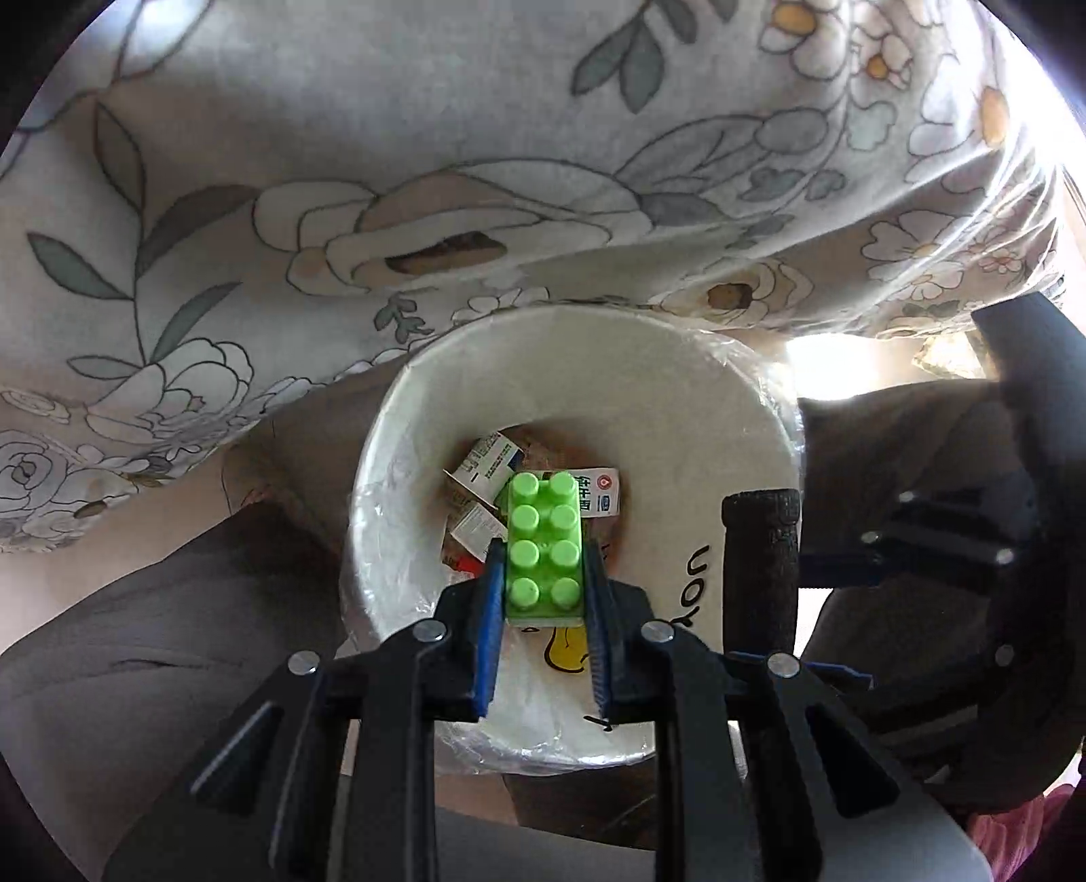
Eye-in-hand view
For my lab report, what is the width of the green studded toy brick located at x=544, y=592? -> roughly 20 mm
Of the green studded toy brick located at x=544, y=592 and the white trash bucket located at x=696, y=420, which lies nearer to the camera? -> the green studded toy brick
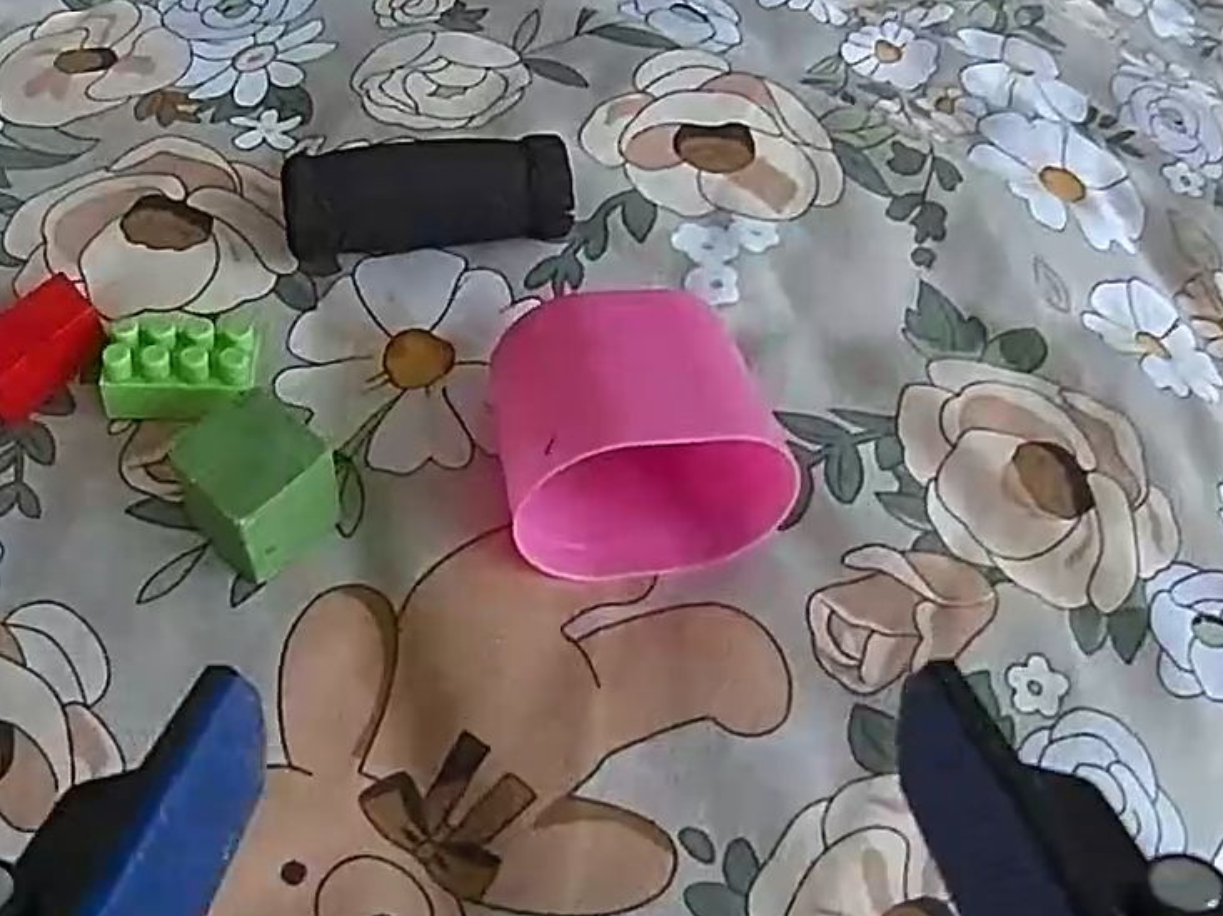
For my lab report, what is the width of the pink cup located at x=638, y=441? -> roughly 62 mm
